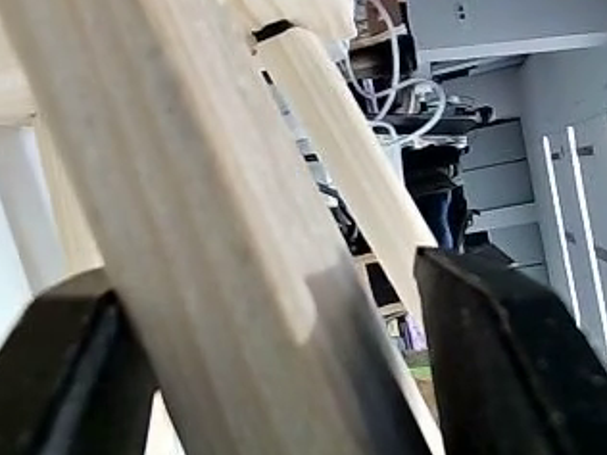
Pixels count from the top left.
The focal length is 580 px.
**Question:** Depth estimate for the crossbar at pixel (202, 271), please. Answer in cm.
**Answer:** about 7.0cm

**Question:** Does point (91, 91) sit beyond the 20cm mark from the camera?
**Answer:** no

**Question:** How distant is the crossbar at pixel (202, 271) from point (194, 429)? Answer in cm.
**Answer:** about 1.9cm

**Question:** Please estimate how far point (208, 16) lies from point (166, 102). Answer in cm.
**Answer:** about 1.9cm

